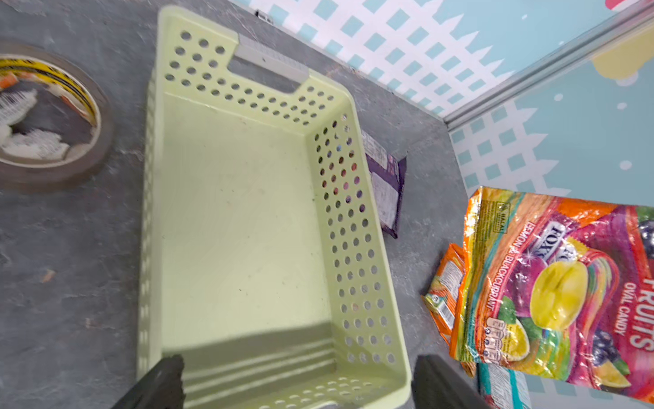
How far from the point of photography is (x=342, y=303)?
32.4 cm

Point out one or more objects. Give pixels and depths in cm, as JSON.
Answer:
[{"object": "tape roll", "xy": [18, 118], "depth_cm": 18.1}]

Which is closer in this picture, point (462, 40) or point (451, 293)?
point (451, 293)

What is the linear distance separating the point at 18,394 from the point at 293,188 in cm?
27.2

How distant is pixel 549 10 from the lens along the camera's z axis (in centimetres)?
57.9

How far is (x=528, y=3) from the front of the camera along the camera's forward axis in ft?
1.823

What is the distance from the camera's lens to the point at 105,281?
202mm

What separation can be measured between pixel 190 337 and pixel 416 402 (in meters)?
0.192

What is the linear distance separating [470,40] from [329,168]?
0.439 m

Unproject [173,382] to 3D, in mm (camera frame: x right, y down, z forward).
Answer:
(-46, 49, 84)

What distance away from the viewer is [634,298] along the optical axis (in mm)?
220

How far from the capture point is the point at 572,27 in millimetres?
631

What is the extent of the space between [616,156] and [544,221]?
20.94 inches

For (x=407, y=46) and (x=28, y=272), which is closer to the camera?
(x=28, y=272)

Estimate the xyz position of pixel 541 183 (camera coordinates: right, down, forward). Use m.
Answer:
(0.452, -0.041, 0.697)

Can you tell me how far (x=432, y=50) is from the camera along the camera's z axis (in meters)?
0.612

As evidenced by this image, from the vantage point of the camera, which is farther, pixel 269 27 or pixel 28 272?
pixel 269 27

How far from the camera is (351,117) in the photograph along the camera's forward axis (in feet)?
1.129
